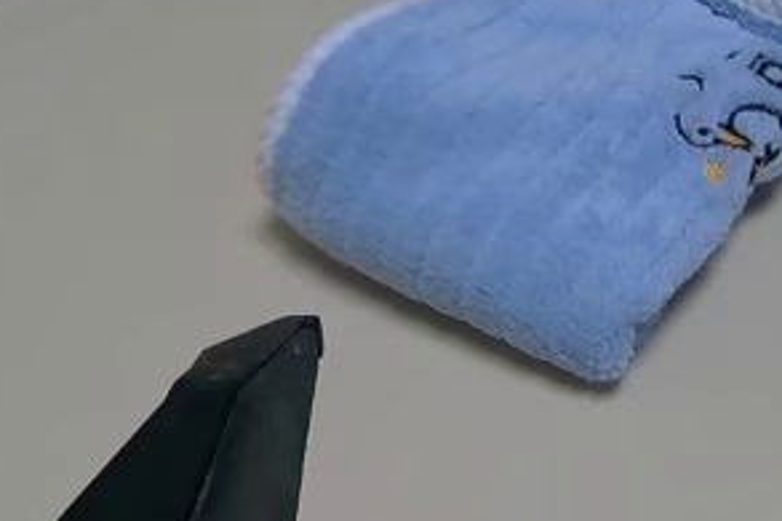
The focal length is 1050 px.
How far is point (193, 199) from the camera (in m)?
0.315
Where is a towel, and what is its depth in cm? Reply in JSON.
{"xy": [529, 145], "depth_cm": 26.6}
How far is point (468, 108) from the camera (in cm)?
27.1
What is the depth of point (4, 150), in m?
0.344
